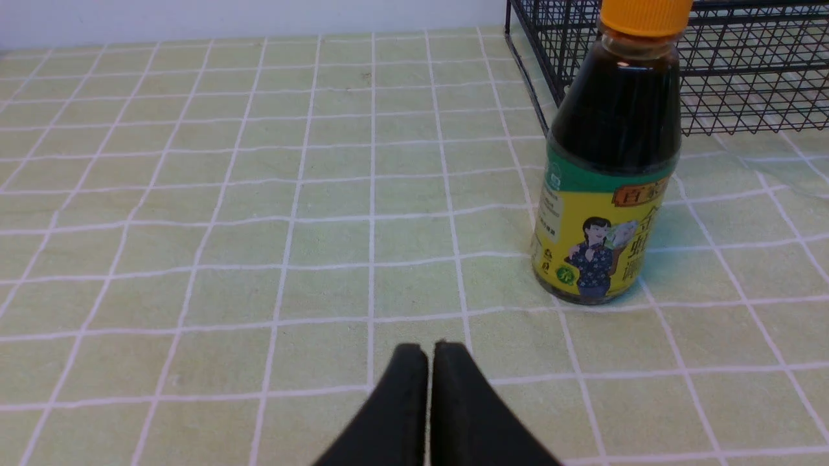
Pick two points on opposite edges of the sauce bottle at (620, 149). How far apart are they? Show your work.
Actual size ≈ 5.3 cm
Edge pixels: (548, 138), (677, 158)
Apparent size = √((677 − 548)² + (158 − 138)²) = 131 px
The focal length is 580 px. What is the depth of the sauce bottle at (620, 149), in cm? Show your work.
Distance = focal length × actual size ÷ apparent size = 580 × 5.3 ÷ 131 = 23.5 cm
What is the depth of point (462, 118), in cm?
43.1
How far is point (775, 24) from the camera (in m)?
0.534
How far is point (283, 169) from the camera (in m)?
0.388
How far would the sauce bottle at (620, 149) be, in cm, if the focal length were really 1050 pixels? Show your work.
Distance = focal length × actual size ÷ apparent size = 1050 × 5.3 ÷ 131 = 42.5 cm
